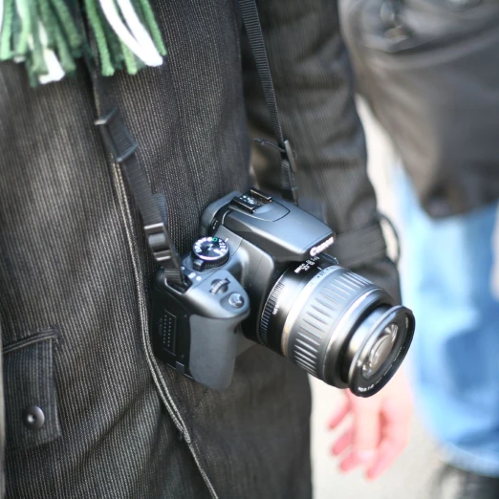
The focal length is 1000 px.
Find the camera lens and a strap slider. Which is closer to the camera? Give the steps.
Camera lens: at (336, 325), depth: about 57.0 cm
Strap slider: at (116, 136), depth: about 50.1 cm
Compare the depths: 50.1 < 57.0
Closer: strap slider
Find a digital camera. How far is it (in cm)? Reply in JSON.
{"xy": [275, 300], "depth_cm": 58.6}
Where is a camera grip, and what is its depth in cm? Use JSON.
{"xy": [213, 350], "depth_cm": 54.5}
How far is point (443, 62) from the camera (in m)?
0.723
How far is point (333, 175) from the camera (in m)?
0.669
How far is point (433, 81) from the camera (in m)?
0.730
